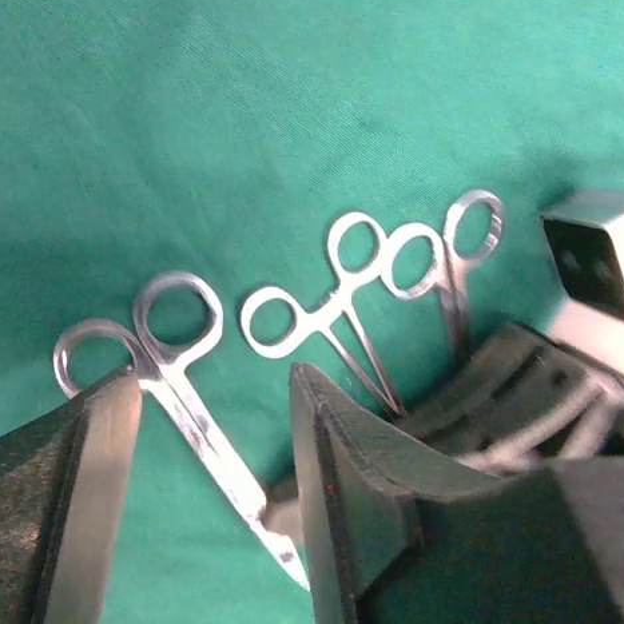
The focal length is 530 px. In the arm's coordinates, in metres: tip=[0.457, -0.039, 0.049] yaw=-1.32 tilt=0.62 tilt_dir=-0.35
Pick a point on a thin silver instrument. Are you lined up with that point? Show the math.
Thin silver instrument: pixel (161, 362)
Where the gripper would land if it went straight down: (191, 346)
Gap right in the picture ~ -0.010 m
Gap up in the picture ~ -0.004 m
Picture right, in the arm's axes = (cos(yaw), sin(yaw)) = (cos(-1.32), sin(-1.32)) = (0.248, -0.969)
Picture up, in the arm's axes = (-sin(yaw), cos(yaw)) = (0.969, 0.248)
Move = gap right * picture right + gap up * picture up = -0.010 * (0.248, -0.969) + (-0.004) * (0.969, 0.248) = (-0.006, 0.009) m
New position = tip + move = (0.457, -0.039) + (-0.006, 0.009) = (0.451, -0.030) m
Distance to move = sqrt((-0.006)**2 + 0.009**2) = 0.011 m
Lined up (within 0.02 m)? 0.011 < 0.02, so yes
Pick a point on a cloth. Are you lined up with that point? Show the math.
Cloth: pixel (27, 148)
Where the gripper would land if it went straight down: (191, 346)
Gap right in the picture ~ -0.040 m
Gap up in the picture ~ 0.063 m
Picture right, in the arm's axes = (cos(yaw), sin(yaw)) = (cos(-1.32), sin(-1.32)) = (0.248, -0.969)
Picture up, in the arm's axes = (-sin(yaw), cos(yaw)) = (0.969, 0.248)
Move = gap right * picture right + gap up * picture up = -0.040 * (0.248, -0.969) + 0.063 * (0.969, 0.248) = (0.051, 0.054) m
New position = tip + move = (0.457, -0.039) + (0.051, 0.054) = (0.508, 0.015) m
Distance to move = sqrt(0.051**2 + 0.054**2) = 0.074 m
Lined up (within 0.02 m)? 0.074 >= 0.02, so no
